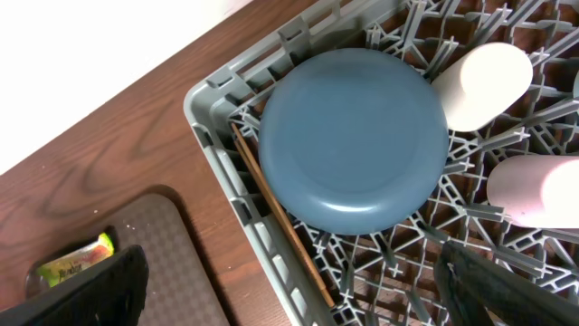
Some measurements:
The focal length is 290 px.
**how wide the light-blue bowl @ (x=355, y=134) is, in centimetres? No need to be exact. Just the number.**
18

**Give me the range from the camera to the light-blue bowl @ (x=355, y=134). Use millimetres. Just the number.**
271

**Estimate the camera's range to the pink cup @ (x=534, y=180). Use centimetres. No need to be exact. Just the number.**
25

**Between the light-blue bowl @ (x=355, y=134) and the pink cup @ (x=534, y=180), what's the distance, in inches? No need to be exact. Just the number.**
6

